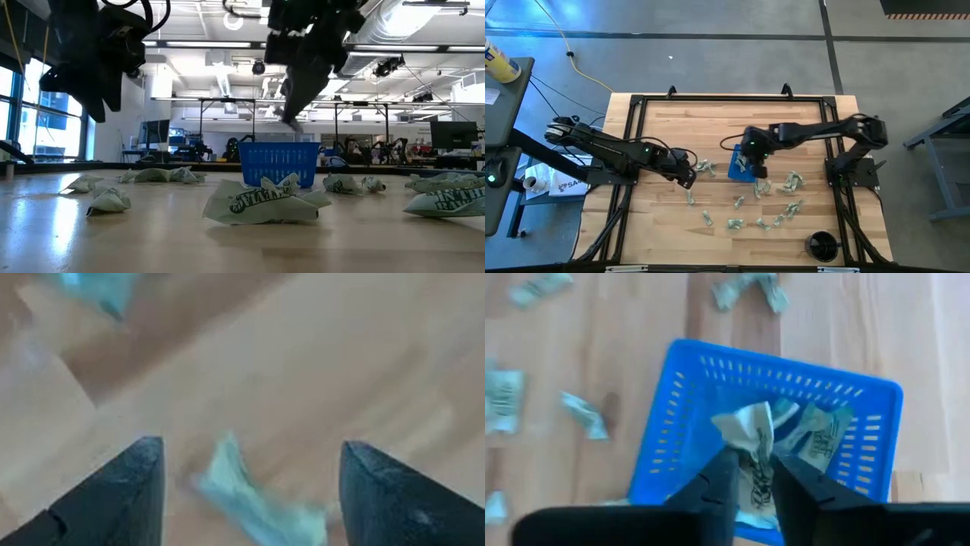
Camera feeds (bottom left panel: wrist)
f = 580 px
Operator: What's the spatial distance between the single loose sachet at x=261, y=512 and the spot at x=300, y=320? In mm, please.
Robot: ~69 millimetres
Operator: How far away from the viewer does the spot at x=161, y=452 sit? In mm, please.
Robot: ~103 millimetres
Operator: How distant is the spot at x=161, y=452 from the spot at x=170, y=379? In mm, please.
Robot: ~89 millimetres
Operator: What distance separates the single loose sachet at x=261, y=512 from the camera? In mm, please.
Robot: ~207 millimetres
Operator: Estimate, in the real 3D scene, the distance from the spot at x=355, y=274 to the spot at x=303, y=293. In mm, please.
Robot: ~22 millimetres
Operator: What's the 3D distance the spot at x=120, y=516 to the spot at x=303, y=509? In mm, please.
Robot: ~152 millimetres
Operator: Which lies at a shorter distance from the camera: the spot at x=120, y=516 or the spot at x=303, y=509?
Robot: The spot at x=120, y=516
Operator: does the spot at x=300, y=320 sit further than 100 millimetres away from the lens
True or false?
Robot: True
